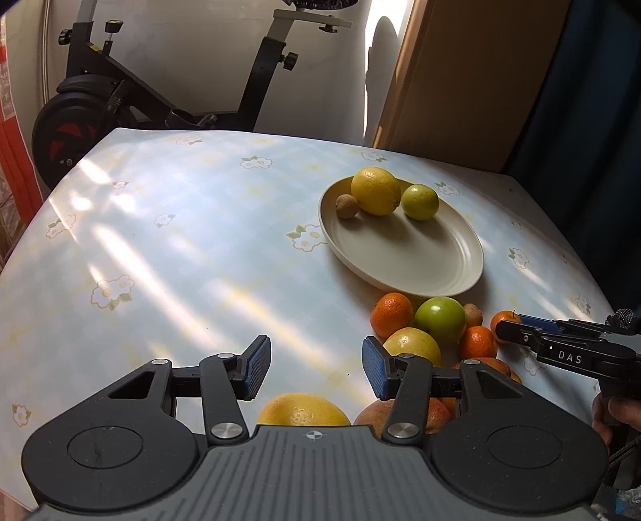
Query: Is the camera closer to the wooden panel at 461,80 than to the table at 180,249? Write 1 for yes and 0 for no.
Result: 0
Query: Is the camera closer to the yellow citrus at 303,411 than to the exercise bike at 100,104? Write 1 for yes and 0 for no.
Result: 1
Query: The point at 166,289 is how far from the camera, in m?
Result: 0.243 meters
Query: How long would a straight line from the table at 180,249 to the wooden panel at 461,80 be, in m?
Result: 0.547 meters
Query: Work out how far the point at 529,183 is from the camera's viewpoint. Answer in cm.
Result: 57.3 centimeters
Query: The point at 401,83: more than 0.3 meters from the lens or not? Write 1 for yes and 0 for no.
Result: 1
